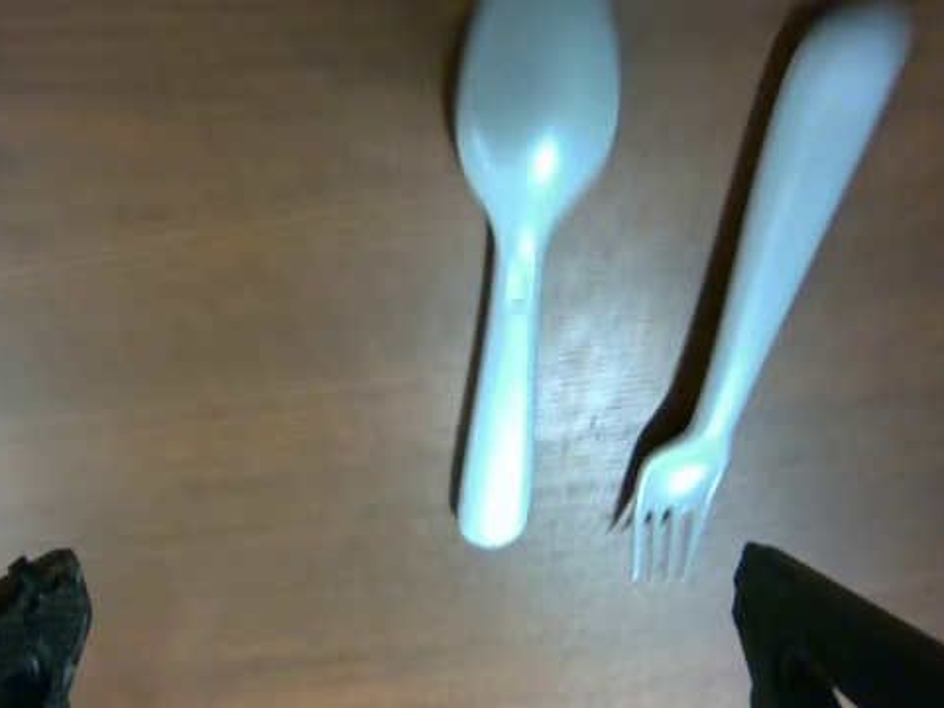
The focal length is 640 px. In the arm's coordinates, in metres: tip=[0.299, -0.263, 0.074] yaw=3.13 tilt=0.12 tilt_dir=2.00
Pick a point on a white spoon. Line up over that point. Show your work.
White spoon: pixel (539, 81)
Where the gripper would land: (380, 320)
Offset right in the picture ≈ 0.033 m
Offset up in the picture ≈ 0.058 m
Picture right, in the arm's axes = (cos(yaw), sin(yaw)) = (cos(3.13), sin(3.13)) = (-1.000, 0.012)
Picture up, in the arm's axes = (-sin(yaw), cos(yaw)) = (-0.012, -1.000)
Move = offset right × picture right + offset up × picture up = 0.033 × (-1.000, 0.012) + 0.058 × (-0.012, -1.000) = (-0.034, -0.058) m
New position = tip + move = (0.299, -0.263) + (-0.034, -0.058) = (0.265, -0.321) m
Distance to move = √((-0.034)² + (-0.058)²) = 0.067 m
Lined up already (within 0.02 m)? 0.067 ≥ 0.02, so no
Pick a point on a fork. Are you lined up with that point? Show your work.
Fork: pixel (854, 48)
Where the gripper would land: (380, 320)
Offset right in the picture ≈ 0.095 m
Offset up in the picture ≈ 0.065 m
Picture right, in the arm's axes = (cos(yaw), sin(yaw)) = (cos(3.13), sin(3.13)) = (-1.000, 0.012)
Picture up, in the arm's axes = (-sin(yaw), cos(yaw)) = (-0.012, -1.000)
Move = offset right × picture right + offset up × picture up = 0.095 × (-1.000, 0.012) + 0.065 × (-0.012, -1.000) = (-0.096, -0.064) m
New position = tip + move = (0.299, -0.263) + (-0.096, -0.064) = (0.203, -0.327) m
Distance to move = √((-0.096)² + (-0.064)²) = 0.115 m
Lined up (within 0.02 m)? 0.115 ≥ 0.02, so no
